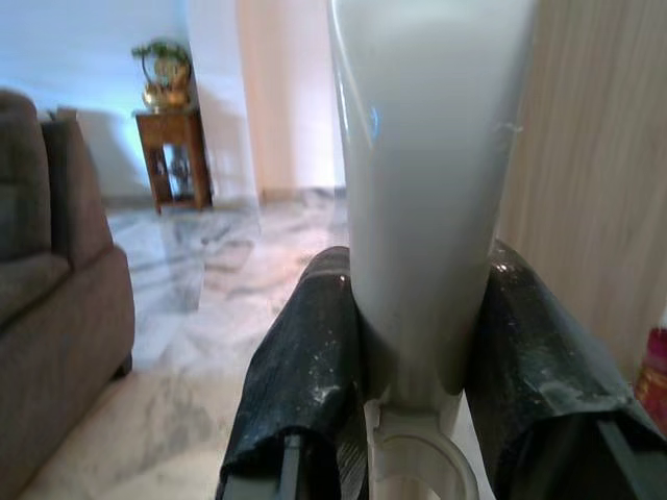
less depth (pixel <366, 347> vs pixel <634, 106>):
pixel <366, 347>
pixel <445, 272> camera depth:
6.1 cm
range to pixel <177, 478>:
103.8 cm
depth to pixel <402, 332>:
6.6 cm
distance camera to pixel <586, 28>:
88.5 cm
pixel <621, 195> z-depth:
99.9 cm
